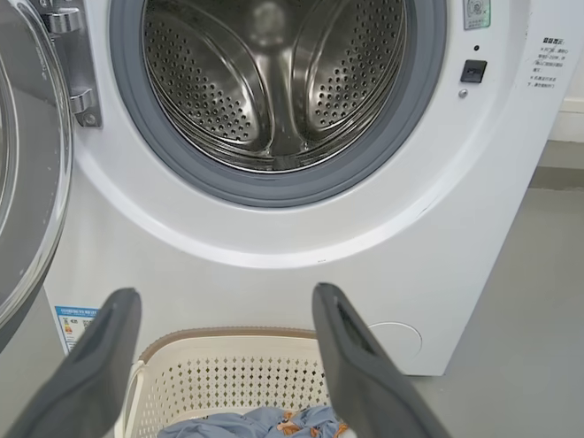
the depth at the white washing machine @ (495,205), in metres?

0.513 metres from the camera.

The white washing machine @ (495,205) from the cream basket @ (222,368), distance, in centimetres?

~38.6 centimetres

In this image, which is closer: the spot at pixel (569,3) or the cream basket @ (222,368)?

The spot at pixel (569,3) is nearer the lens.

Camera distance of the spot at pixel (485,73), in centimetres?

That's 45.0 centimetres.

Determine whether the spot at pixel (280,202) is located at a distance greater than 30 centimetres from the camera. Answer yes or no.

Yes.

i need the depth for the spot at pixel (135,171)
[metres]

I'd estimate 0.472 metres.

